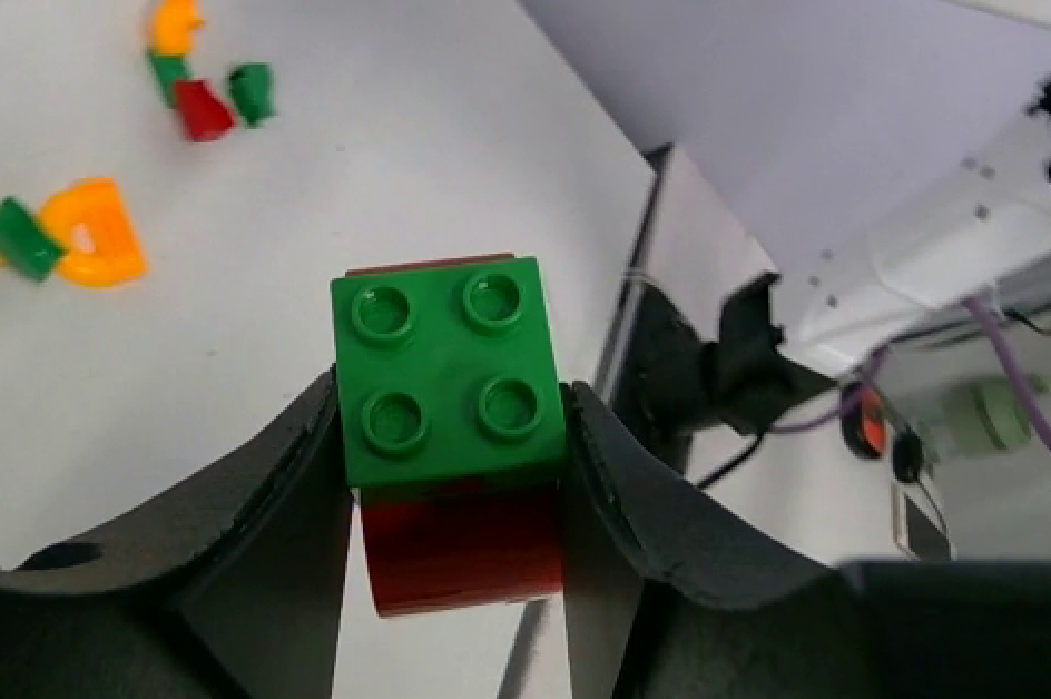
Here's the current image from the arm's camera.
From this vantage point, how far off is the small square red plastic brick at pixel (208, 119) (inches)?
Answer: Approximately 17.1 inches.
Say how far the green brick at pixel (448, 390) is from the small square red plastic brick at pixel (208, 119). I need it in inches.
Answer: It's about 14.0 inches.
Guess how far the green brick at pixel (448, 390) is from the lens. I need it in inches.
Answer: Roughly 4.8 inches.
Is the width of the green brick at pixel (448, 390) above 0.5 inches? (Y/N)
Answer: Y.
